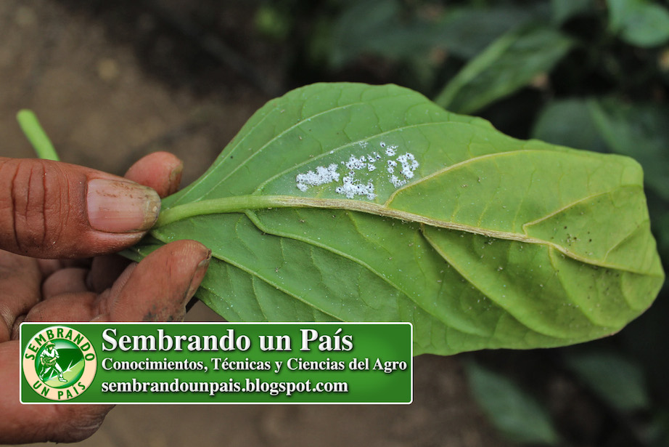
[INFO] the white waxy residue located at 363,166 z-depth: 16.3 cm
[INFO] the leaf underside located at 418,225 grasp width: 6.1 cm
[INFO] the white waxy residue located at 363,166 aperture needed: 1.4 cm
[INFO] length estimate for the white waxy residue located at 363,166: 3.0 cm
